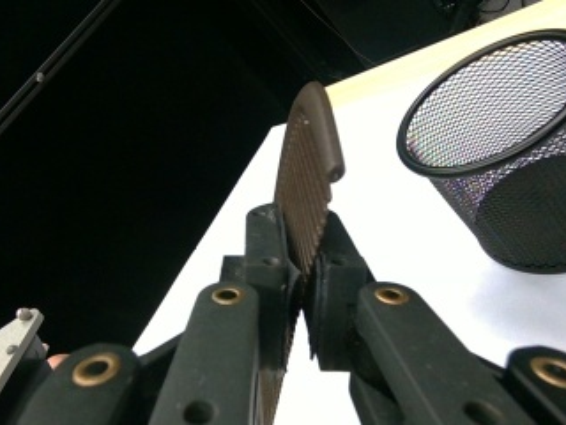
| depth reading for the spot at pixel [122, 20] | 1.172 metres |
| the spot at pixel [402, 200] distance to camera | 0.336 metres |
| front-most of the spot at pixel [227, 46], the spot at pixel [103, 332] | The spot at pixel [103, 332] |
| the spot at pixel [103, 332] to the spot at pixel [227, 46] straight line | 1.102 metres |
